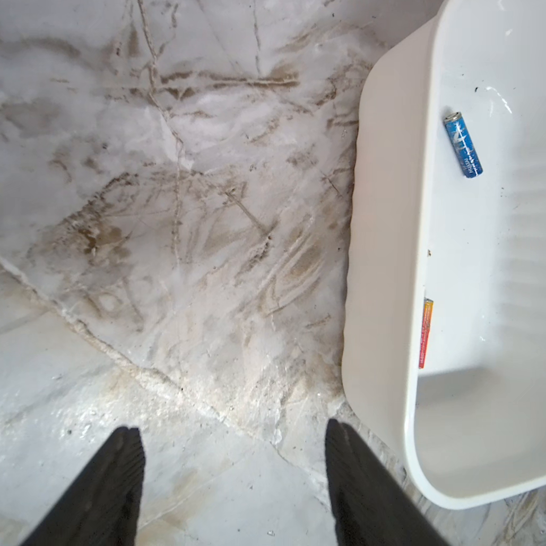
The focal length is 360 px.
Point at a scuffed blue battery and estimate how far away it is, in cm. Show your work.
Position in the image: (455, 127)
Endpoints: (451, 114), (474, 176)
Span in the image = √((474 - 451)² + (176 - 114)²) = 66 px
Physical span ≈ 4.3 cm
Distance from the camera = focal length × physical span / span in the image = 360 × 4.3 / 66 = 23.5 cm
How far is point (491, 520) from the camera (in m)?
0.290
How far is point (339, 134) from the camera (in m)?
0.218
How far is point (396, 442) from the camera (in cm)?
16.4
